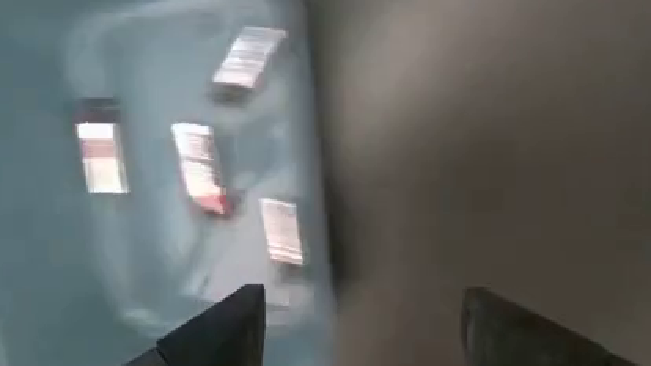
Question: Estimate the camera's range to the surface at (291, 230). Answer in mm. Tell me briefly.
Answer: Looks like 268 mm.

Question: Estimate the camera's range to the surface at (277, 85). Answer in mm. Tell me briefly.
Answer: Looks like 265 mm.

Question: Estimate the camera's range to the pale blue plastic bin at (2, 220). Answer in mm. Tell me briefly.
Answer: Looks like 232 mm.

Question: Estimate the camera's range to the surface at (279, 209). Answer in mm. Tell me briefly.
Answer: Looks like 269 mm.

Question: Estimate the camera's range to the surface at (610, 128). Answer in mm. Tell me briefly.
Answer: Looks like 240 mm.

